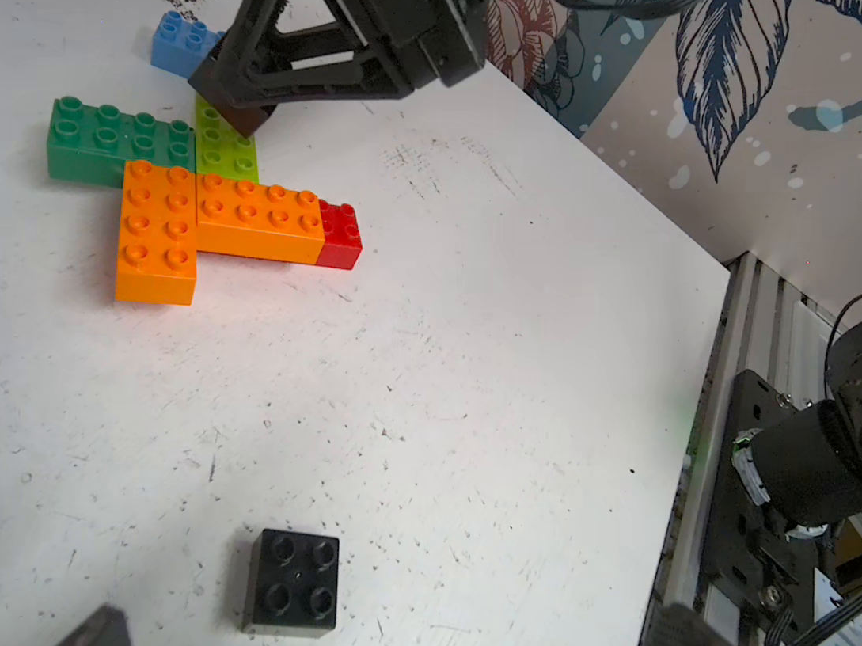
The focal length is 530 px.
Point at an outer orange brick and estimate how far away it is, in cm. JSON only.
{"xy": [252, 220], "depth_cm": 26.3}
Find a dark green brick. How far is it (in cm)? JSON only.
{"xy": [99, 137], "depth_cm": 24.8}
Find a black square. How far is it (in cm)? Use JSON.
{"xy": [294, 563], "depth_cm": 20.3}
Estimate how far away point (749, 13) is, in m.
0.486
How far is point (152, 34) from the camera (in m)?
0.372
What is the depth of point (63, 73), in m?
0.318
